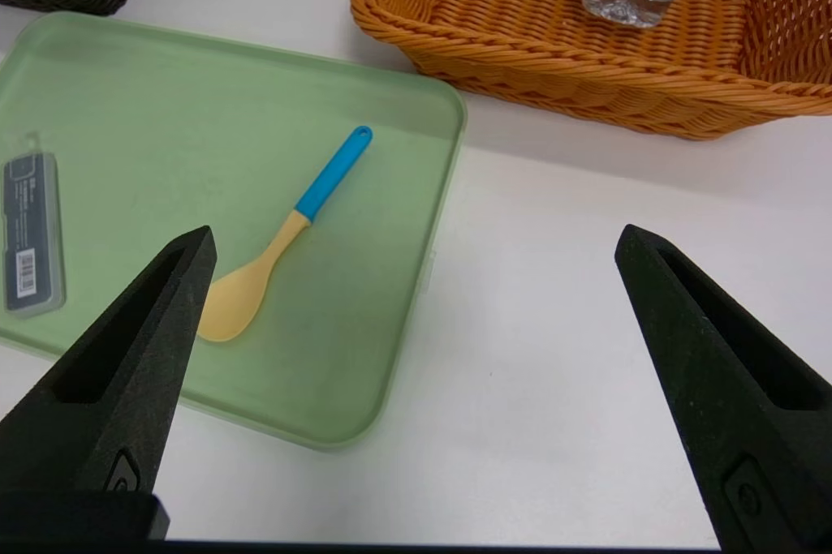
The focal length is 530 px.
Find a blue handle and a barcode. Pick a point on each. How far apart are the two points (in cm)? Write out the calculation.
Blue handle: pixel (344, 157), depth: about 36.2 cm
Barcode: pixel (27, 256), depth: about 36.3 cm
Gap in the image plane: about 23.1 cm
Depth gap = 36.3 - 36.2 = 0.1 cm
Straight-line distance = sqrt(gap in the image plane^2 + depth gap^2) = sqrt(23.1^2 + 0.1^2) = 23.1 cm
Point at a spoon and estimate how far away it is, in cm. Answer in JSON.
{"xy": [236, 291], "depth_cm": 34.9}
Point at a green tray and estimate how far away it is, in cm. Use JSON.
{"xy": [192, 125], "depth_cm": 40.6}
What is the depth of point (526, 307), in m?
0.34
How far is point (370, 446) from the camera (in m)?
0.31
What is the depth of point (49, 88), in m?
0.43
